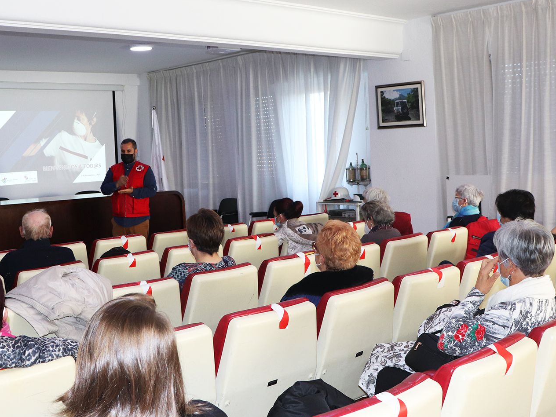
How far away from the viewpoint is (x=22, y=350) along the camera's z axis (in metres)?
2.09

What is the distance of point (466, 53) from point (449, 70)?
0.88ft

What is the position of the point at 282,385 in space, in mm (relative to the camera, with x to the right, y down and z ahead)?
(18, 755, 2682)

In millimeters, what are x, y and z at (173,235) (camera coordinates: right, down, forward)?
(-927, 243, 5478)

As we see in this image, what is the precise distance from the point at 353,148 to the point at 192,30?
3859 mm

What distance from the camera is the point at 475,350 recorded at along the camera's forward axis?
250 cm

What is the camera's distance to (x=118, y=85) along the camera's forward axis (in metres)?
11.6

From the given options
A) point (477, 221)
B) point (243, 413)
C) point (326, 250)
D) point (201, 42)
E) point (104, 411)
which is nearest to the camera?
point (104, 411)

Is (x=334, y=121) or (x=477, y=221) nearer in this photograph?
(x=477, y=221)

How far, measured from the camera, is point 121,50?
871cm

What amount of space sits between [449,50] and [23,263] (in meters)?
5.31

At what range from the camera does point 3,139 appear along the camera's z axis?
33.9 ft

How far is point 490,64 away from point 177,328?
578 cm

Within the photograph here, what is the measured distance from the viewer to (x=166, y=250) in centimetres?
444

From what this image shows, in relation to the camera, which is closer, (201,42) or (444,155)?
(201,42)

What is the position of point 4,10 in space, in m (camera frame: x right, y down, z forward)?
(-2.05, -1.48, 4.53)

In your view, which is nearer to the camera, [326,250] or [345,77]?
[326,250]

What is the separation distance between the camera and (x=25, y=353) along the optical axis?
2095mm

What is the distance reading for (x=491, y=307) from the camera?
2668 millimetres

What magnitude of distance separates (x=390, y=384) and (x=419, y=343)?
8.0 inches

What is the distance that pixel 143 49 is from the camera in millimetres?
8402

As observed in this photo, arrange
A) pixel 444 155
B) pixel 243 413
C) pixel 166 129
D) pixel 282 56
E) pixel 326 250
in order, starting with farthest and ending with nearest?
1. pixel 166 129
2. pixel 282 56
3. pixel 444 155
4. pixel 326 250
5. pixel 243 413

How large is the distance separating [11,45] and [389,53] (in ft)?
15.9
